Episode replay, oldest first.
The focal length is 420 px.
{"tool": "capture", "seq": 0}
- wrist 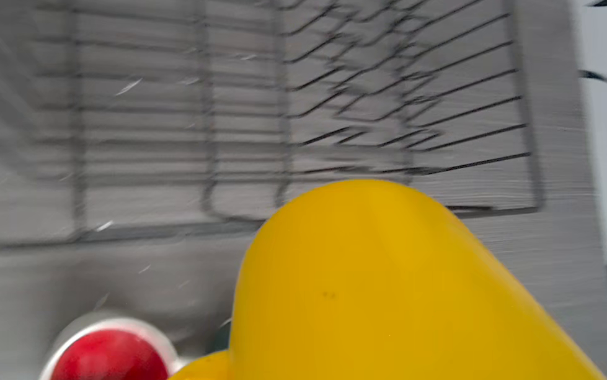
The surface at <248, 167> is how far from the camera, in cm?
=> 39.6
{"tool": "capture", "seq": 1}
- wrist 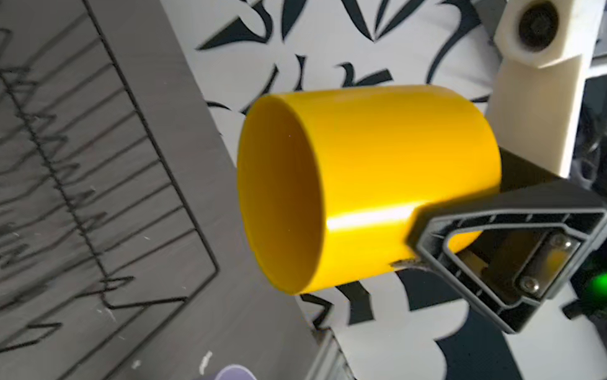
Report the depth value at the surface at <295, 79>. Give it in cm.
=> 76.1
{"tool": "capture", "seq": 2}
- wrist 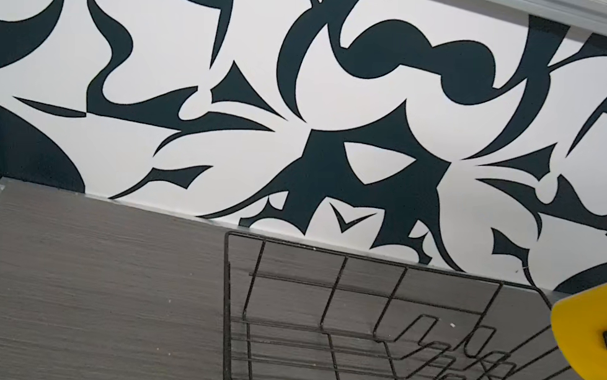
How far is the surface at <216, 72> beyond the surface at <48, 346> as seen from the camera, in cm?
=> 15.3
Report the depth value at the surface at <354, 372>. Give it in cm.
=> 54.9
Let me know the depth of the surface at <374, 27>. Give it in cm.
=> 57.4
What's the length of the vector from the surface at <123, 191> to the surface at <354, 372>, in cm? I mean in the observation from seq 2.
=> 43.6
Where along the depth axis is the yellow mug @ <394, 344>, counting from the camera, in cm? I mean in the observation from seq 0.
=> 7.2
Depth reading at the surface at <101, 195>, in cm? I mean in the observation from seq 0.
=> 32.0
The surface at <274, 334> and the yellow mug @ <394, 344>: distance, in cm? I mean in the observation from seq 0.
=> 2.3
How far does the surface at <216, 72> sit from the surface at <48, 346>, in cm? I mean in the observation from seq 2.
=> 38.9
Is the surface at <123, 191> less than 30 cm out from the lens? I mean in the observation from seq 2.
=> No
